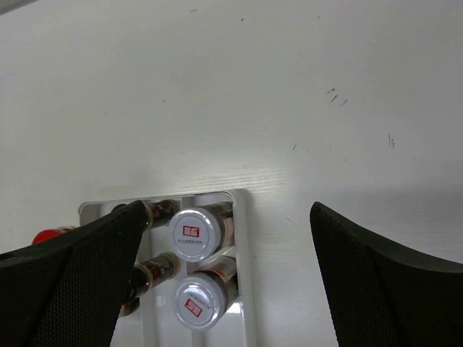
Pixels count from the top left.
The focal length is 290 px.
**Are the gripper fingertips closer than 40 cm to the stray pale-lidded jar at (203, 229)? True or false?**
True

